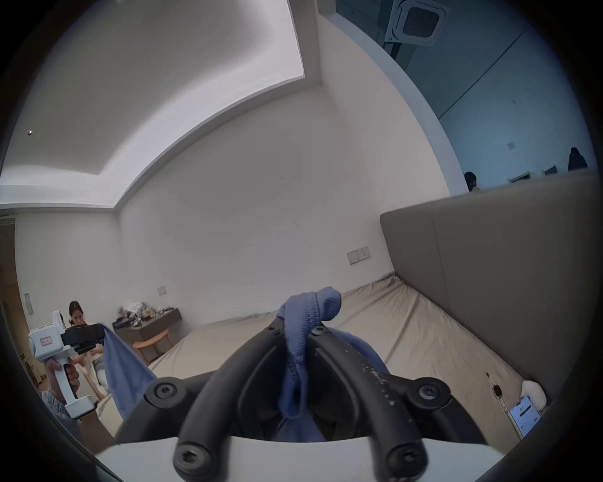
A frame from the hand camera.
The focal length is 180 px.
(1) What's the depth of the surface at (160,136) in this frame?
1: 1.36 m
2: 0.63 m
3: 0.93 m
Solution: 1
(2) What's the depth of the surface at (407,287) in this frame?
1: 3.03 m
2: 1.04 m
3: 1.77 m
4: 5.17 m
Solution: 2
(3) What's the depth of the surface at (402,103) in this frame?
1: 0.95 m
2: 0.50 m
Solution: 2
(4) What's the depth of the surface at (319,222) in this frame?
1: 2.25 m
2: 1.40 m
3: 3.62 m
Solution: 2
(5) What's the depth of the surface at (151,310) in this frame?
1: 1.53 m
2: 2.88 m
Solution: 1
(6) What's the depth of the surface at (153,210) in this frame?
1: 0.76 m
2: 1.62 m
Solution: 2
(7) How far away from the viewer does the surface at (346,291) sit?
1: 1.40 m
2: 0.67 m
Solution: 1
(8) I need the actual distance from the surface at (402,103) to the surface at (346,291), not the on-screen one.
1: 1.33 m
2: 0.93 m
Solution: 1
